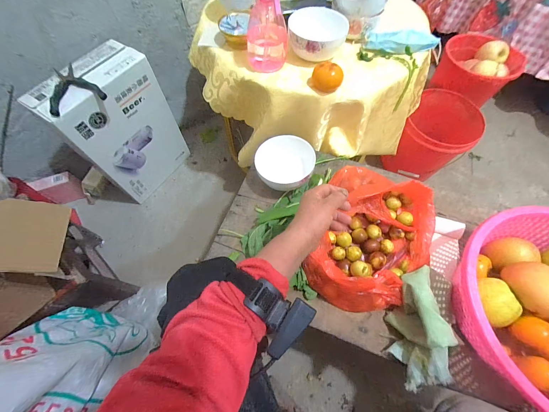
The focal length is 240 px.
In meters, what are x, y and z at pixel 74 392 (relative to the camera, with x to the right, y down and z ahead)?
(-0.326, 0.304, 0.394)

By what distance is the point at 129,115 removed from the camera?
67.4cm

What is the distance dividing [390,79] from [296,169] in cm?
29.8

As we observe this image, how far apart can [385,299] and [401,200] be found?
0.218 m

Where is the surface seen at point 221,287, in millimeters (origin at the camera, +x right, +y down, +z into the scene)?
(-60, 92, 273)

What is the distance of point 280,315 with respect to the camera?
281mm

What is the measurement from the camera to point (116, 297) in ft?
2.065

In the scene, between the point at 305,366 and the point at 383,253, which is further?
the point at 305,366

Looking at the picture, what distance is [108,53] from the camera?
25.11 inches

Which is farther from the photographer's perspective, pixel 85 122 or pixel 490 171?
pixel 490 171

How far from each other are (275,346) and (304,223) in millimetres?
145

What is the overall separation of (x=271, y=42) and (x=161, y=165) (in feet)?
1.875

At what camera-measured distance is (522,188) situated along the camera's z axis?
945mm

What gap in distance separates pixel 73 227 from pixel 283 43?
28.47 inches

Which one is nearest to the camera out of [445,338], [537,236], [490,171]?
[445,338]

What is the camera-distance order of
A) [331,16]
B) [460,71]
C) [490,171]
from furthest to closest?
[490,171], [460,71], [331,16]

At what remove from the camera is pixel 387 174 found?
22.62 inches

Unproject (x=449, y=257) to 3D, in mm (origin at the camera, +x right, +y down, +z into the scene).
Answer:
(348, 101, 480)

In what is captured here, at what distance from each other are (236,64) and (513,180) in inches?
44.68

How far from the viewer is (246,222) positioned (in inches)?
20.52

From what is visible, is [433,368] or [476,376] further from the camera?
[476,376]

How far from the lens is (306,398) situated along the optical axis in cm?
63.3

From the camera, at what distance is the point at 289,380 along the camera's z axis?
2.127 ft
